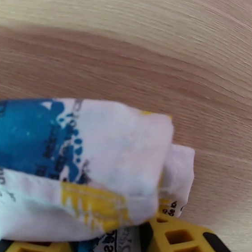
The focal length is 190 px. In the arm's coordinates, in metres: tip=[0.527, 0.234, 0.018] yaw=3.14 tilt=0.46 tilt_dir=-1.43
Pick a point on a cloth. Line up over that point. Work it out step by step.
Cloth: at (56, 164)
Going straight down, the gripper lands at: (111, 219)
Error right in the picture ≈ -0.014 m
Error up in the picture ≈ 0.038 m
Picture right, in the arm's axes = (cos(yaw), sin(yaw)) = (cos(3.14), sin(3.14)) = (-1.000, 0.002)
Picture up, in the arm's axes = (-sin(yaw), cos(yaw)) = (-0.002, -1.000)
Move = error right × picture right + error up × picture up = -0.014 × (-1.000, 0.002) + 0.038 × (-0.002, -1.000) = (0.014, -0.038) m
Target = tip + move = (0.527, 0.234) + (0.014, -0.038) = (0.541, 0.196) m
Distance to move = √(0.014² + (-0.038)²) = 0.040 m
Lined up already (within 0.02 m)? 0.040 ≥ 0.02, so no
